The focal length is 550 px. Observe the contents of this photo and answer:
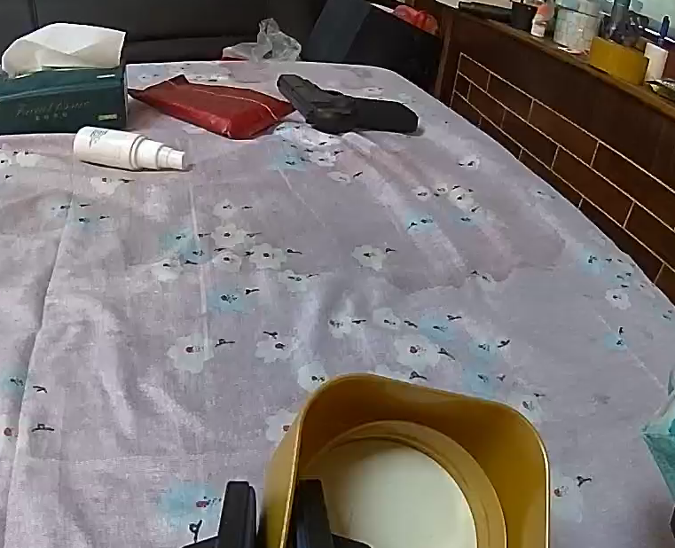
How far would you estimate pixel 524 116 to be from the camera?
3.393 feet

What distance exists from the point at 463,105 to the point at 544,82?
1.158ft

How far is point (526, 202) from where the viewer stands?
0.452 metres

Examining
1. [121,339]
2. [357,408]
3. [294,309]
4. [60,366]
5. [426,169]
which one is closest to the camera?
[357,408]

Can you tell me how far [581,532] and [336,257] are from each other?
20.9 centimetres

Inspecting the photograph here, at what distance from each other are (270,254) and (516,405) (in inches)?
6.53

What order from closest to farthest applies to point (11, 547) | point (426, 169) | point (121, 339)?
point (11, 547) < point (121, 339) < point (426, 169)

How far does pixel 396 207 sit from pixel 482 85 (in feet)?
3.069

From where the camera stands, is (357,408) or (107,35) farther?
(107,35)

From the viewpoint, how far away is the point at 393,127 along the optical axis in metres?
0.542

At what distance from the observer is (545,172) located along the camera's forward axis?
38.84 inches

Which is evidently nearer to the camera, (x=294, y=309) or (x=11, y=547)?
(x=11, y=547)

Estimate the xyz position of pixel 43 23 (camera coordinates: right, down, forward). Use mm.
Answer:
(-769, -725, 1232)

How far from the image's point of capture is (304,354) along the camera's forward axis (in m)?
0.257

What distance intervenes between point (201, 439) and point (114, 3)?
57.87 inches

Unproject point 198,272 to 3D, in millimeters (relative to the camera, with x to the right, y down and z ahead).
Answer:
(-78, -2, 301)

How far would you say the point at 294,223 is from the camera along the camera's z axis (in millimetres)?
361

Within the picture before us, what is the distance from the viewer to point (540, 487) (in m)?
0.115

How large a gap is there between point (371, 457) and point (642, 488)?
0.176 metres

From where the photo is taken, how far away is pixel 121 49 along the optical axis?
0.451m

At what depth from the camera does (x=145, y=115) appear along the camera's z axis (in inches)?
20.04

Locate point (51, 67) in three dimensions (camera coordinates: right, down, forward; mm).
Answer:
(-265, -210, 449)

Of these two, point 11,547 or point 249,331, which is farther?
point 249,331
